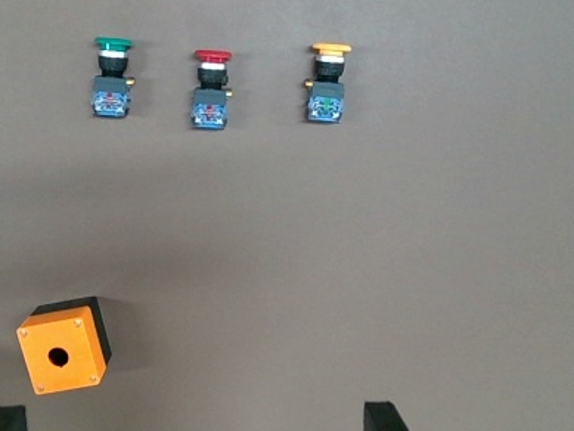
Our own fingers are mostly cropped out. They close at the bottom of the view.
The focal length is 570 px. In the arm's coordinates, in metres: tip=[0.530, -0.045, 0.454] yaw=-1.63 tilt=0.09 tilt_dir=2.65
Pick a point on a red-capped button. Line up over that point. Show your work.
Red-capped button: at (211, 56)
Going straight down, the gripper lands at: (236, 175)
Offset right in the picture ≈ -0.022 m
Offset up in the picture ≈ 0.123 m
Picture right, in the arm's axes = (cos(yaw), sin(yaw)) = (cos(-1.63), sin(-1.63)) = (-0.059, -0.998)
Picture up, in the arm's axes = (-sin(yaw), cos(yaw)) = (0.998, -0.059)
Move = offset right × picture right + offset up × picture up = -0.022 × (-0.059, -0.998) + 0.123 × (0.998, -0.059) = (0.124, 0.015) m
New position = tip + move = (0.530, -0.045) + (0.124, 0.015) = (0.654, -0.030) m
Distance to move = √(0.124² + 0.015²) = 0.125 m
Lined up already (within 0.02 m)? 0.125 ≥ 0.02, so no
